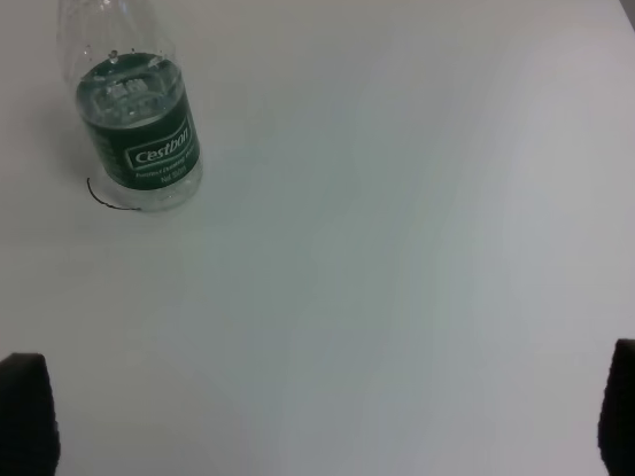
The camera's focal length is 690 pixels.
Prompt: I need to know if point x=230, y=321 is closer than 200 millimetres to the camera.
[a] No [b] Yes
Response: [a] No

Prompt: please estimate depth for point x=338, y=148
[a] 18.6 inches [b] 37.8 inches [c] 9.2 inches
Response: [a] 18.6 inches

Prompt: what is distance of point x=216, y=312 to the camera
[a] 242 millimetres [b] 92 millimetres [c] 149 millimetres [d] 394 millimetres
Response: [d] 394 millimetres

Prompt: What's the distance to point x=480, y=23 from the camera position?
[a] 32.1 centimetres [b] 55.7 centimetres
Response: [b] 55.7 centimetres

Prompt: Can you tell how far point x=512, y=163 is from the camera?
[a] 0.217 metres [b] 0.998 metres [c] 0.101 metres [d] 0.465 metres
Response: [d] 0.465 metres

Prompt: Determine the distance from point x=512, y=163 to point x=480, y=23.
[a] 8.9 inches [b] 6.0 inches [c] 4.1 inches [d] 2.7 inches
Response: [b] 6.0 inches

